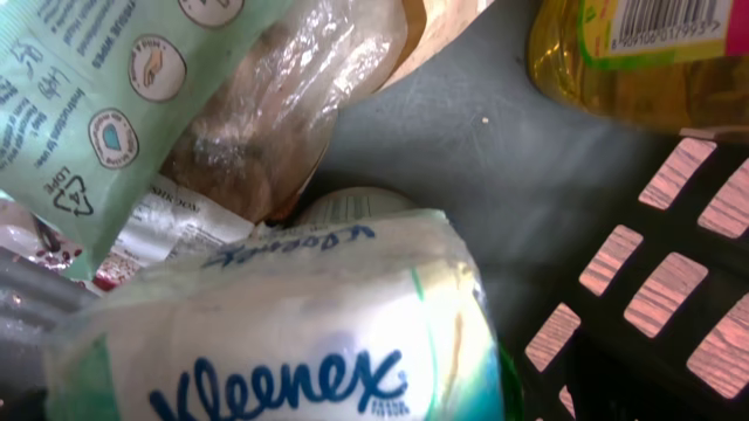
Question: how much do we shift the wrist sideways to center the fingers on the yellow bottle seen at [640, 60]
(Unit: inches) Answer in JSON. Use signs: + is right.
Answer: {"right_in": 2.5}

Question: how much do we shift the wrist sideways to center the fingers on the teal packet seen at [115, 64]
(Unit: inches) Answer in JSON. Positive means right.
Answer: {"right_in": -2.1}

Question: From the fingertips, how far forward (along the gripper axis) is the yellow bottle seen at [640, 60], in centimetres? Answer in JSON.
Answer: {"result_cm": 2.5}

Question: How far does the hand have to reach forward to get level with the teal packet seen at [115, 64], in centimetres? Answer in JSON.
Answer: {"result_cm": 1.3}

